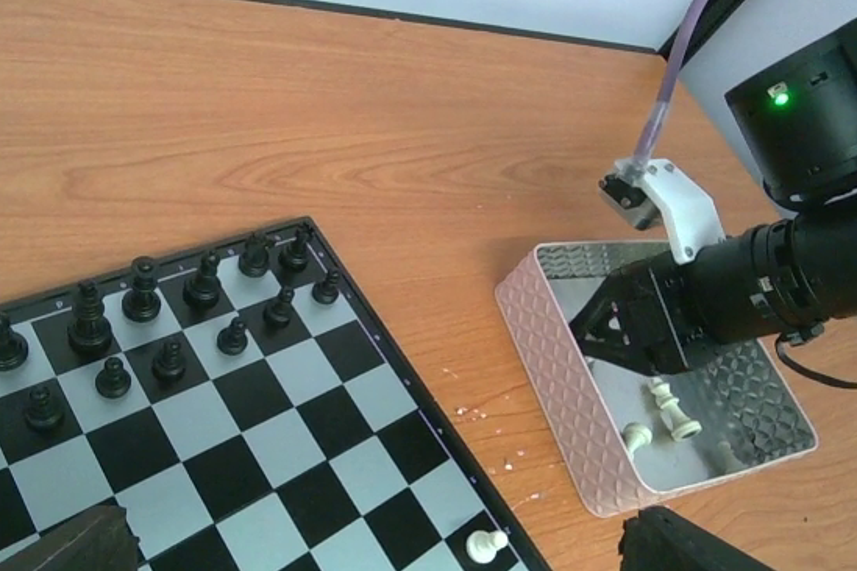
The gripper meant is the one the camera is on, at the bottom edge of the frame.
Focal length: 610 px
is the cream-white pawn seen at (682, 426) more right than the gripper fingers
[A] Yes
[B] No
[A] Yes
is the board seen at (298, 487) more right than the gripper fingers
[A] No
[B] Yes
[A] No
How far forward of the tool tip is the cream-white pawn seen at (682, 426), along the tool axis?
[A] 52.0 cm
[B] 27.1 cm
[B] 27.1 cm
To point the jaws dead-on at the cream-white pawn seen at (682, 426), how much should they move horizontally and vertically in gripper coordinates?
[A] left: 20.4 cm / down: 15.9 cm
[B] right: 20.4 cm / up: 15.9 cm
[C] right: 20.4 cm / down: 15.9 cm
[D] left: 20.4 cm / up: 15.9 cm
[C] right: 20.4 cm / down: 15.9 cm
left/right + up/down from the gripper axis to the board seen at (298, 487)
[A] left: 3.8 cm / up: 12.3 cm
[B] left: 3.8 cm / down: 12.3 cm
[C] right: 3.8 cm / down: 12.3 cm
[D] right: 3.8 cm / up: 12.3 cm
[B] left: 3.8 cm / down: 12.3 cm
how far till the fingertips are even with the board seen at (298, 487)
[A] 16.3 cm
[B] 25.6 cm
[A] 16.3 cm
